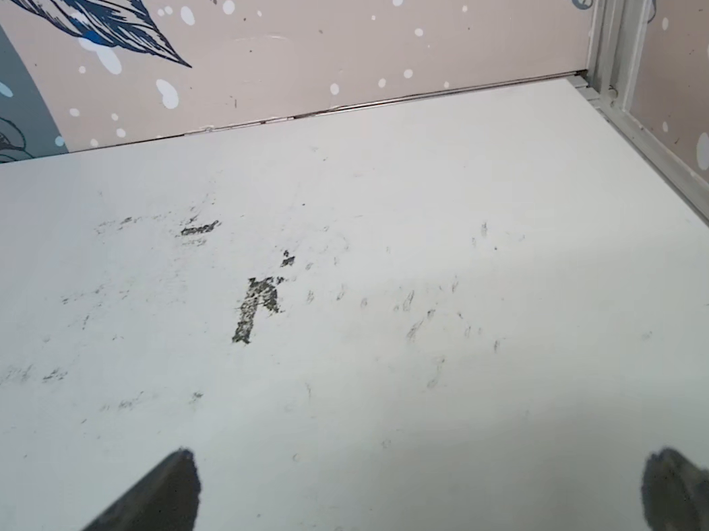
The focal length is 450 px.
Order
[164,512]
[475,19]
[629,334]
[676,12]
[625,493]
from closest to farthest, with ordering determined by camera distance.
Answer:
1. [164,512]
2. [625,493]
3. [629,334]
4. [676,12]
5. [475,19]

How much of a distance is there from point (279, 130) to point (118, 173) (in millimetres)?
137

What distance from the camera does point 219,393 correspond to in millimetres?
246

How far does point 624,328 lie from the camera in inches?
8.71

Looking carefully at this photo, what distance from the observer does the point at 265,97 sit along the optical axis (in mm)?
473

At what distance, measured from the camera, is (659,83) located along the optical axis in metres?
0.380

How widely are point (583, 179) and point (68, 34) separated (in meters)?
0.467

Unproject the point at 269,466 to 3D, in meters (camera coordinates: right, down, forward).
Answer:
(-0.034, 0.080, 0.215)

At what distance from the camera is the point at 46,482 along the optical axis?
23.3 cm

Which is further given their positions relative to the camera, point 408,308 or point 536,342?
point 408,308

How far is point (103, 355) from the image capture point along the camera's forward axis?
0.279 metres

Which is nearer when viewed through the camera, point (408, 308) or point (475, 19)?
point (408, 308)

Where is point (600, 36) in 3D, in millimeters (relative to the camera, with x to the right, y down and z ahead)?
(256, -224, 419)

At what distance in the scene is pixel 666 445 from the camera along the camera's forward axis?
182mm

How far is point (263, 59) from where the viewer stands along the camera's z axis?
1.478ft

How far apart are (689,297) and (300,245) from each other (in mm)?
233

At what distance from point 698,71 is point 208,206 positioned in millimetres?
408

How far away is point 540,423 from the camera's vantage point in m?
0.200

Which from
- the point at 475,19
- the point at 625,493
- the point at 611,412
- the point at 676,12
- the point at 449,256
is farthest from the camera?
the point at 475,19

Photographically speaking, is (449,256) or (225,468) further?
(449,256)

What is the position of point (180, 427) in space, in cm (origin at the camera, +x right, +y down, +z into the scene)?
(-7.9, 6.9, 23.8)

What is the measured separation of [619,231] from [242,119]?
378 millimetres

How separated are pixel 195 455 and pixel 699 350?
0.242 metres
